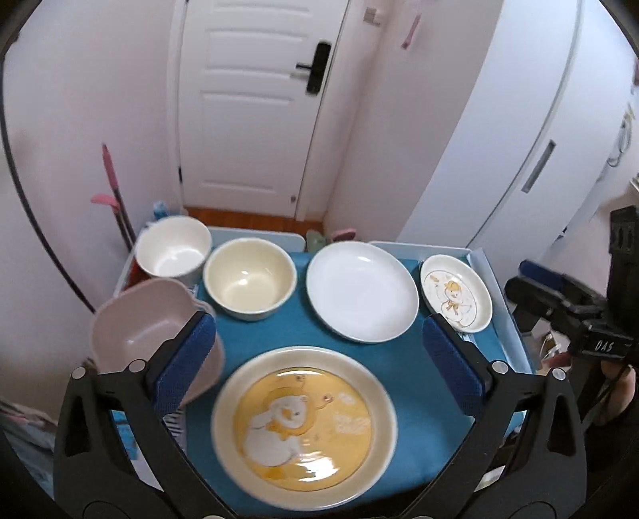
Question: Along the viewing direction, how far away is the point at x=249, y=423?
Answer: Roughly 22.9 cm.

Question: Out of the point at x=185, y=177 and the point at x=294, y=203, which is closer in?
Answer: The point at x=185, y=177 sits closer.

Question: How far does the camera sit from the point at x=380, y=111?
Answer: 80.8 cm from the camera.

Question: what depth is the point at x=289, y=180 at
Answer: Looks like 126.9 cm.

